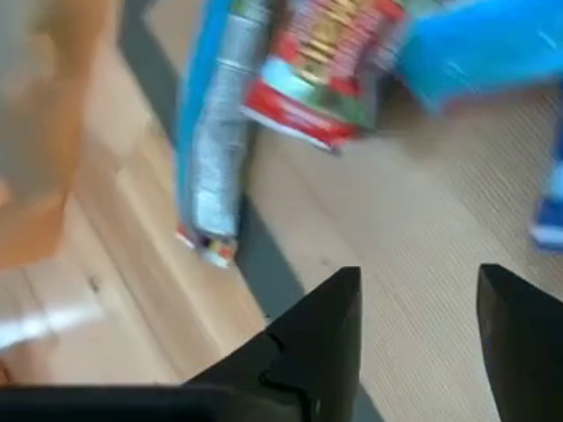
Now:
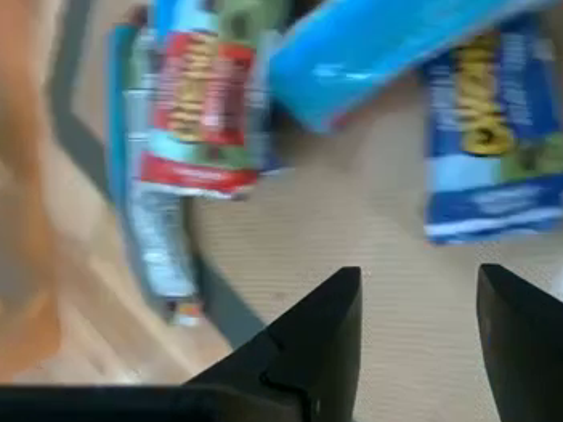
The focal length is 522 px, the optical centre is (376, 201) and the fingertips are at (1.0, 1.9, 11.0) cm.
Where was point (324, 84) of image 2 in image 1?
[466, 63]
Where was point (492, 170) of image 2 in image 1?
out of view
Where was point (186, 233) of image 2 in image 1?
[242, 175]
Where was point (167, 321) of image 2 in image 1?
[196, 255]
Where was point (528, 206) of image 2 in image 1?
out of view
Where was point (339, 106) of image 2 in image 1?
[469, 89]
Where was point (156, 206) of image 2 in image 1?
[225, 138]
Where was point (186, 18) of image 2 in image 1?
out of view
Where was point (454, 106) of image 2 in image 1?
out of view
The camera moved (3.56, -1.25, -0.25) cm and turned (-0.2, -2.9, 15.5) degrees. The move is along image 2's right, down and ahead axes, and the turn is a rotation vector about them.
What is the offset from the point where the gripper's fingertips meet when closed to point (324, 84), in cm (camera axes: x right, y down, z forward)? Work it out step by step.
Same point in image 1: (466, 63)
Lens distortion: small
Without the rotation = (466, 63) rotated by (0.2, 2.9, -15.5) degrees = (452, 37)
Parallax in x = 452 − 324 = 128 px
Pixels from centre = 452 − 376 = 76 px
Depth = (focal length × move right − pixels from centre × move ahead) / parallax = (522 × 3.56 − 76 × (-0.25)) / 128 = (1858.32 − (-19)) / 128 = 1877.32 / 128 = 14.7 cm
Right of the camera = (x − centre x) × depth / focal length = (324 − 376) × 14.7 / 522 = -1.5 cm
Down from the camera = (y − centre y) × depth / focal length = (84 − 201) × 14.7 / 522 = -3.3 cm
Offset = (right, down, depth) − fingertips = (-1.5, -3.3, 14.7) − (1.0, 1.9, 11.0) = (-2.5, -5.2, 3.7) cm
If I closed now, would that point be between the fingertips? no
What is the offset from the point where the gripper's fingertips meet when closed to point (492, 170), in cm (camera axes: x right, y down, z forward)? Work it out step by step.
Same point in image 1: out of view, so can't triangulate
Depth ≈ 12.6 cm
Right of the camera = (x − centre x) × depth / focal length = (492 − 376) × 12.6 / 522 = 2.8 cm
Down from the camera = (y − centre y) × depth / focal length = (170 − 201) × 12.6 / 522 = -0.7 cm
Offset = (right, down, depth) − fingertips = (2.8, -0.7, 12.6) − (1.0, 1.9, 11.0) = (1.8, -2.6, 1.6) cm
If I closed now, would that point be between the fingertips? no
